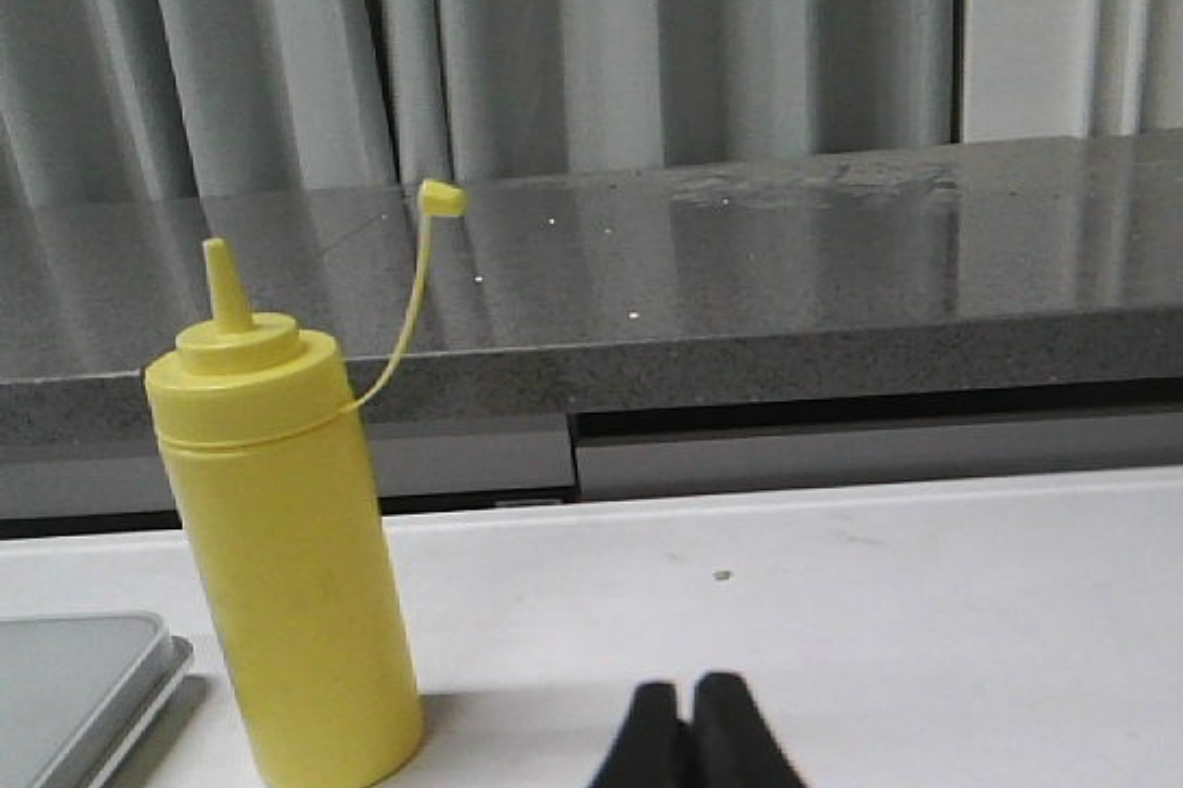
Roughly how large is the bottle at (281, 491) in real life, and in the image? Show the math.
True size ≈ 19.9 cm
Edges: (205, 243), (372, 783)
Size in pixels = √((372 − 205)² + (783 − 243)²) = 565 px
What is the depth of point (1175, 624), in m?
0.461
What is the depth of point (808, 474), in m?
0.615
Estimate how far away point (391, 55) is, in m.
1.110
